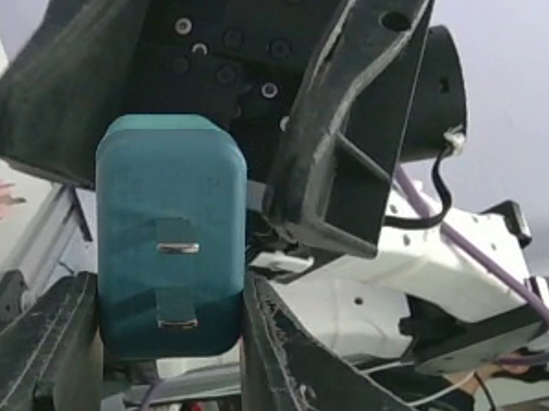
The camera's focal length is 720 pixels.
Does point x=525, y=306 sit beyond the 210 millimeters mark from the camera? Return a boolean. True
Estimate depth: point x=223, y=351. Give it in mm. 133 millimeters
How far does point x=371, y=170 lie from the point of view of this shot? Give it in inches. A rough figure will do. 8 inches
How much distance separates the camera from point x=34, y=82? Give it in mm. 148 millimeters
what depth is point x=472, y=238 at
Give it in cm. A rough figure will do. 47 centimeters
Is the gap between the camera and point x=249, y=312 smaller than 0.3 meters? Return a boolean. True
